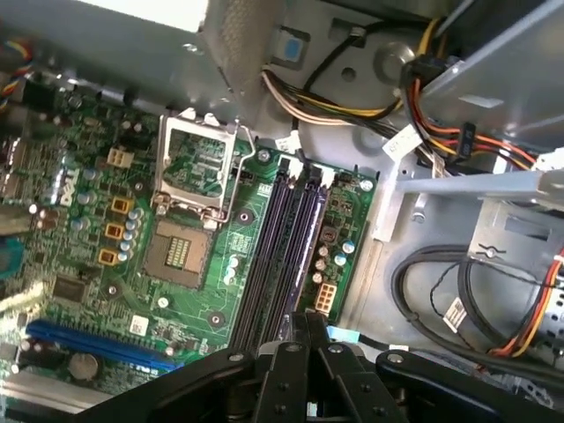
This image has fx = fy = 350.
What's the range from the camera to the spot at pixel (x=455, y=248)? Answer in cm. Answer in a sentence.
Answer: The range from the camera to the spot at pixel (x=455, y=248) is 24.2 centimeters.
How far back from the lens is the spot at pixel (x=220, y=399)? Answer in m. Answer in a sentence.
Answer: The spot at pixel (x=220, y=399) sits 0.100 meters from the camera.
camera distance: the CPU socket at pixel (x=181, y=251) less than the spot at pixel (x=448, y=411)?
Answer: no
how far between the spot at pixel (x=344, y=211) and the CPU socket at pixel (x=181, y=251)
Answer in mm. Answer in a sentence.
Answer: The CPU socket at pixel (x=181, y=251) lies at a distance from the spot at pixel (x=344, y=211) of about 116 millimeters.
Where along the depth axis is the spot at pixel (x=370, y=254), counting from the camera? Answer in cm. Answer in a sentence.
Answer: The estimated depth of the spot at pixel (x=370, y=254) from the camera is 25.3 centimeters.
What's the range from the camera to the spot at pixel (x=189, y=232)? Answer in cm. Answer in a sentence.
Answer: The camera is separated from the spot at pixel (x=189, y=232) by 23.8 centimeters.
